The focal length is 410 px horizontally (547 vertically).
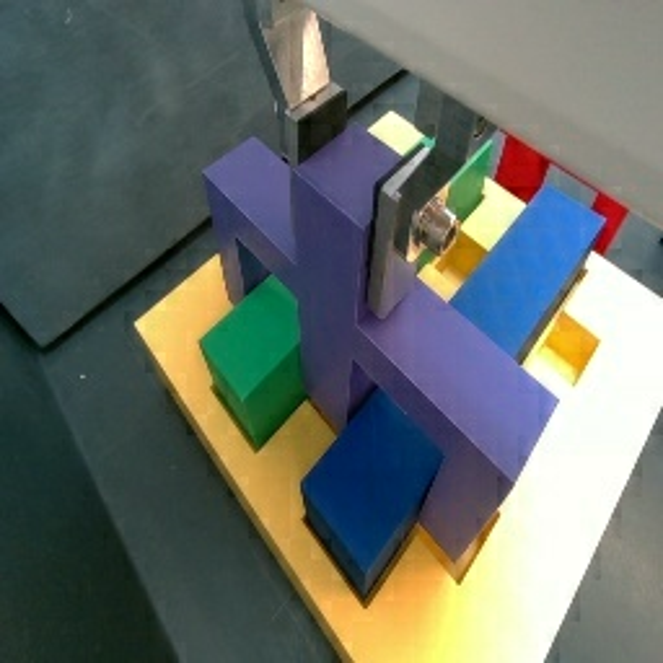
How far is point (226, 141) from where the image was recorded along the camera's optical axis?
0.346 meters

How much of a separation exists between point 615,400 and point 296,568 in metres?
0.170

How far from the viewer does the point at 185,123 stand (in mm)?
328

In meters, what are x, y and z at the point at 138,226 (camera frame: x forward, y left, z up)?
(0.315, 0.144, 0.063)

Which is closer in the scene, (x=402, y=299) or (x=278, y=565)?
(x=402, y=299)

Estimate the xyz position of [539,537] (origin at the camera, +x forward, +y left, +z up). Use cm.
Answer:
(17.4, -9.4, -6.6)

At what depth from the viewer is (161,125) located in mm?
319

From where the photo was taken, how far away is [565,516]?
0.584 ft

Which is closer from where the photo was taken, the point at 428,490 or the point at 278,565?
the point at 428,490

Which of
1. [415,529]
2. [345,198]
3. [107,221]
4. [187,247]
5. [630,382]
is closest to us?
[345,198]

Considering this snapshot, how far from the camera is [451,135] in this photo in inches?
3.90

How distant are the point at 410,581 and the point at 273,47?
0.519ft

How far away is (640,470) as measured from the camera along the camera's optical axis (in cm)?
24.2

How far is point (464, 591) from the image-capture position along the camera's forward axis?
0.546 feet

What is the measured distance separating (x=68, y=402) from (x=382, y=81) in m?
0.368

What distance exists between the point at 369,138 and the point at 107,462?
220 millimetres

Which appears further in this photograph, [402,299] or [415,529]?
[415,529]

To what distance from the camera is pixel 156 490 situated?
0.802 ft

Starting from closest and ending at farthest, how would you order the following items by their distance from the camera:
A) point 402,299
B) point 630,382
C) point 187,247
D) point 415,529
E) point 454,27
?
1. point 454,27
2. point 402,299
3. point 415,529
4. point 630,382
5. point 187,247

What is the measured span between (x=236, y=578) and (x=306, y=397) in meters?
0.085

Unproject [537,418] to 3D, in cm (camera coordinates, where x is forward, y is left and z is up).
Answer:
(12.7, -6.7, -2.0)

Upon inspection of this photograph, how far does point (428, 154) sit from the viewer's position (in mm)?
109

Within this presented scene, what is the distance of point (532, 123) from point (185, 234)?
0.309 metres
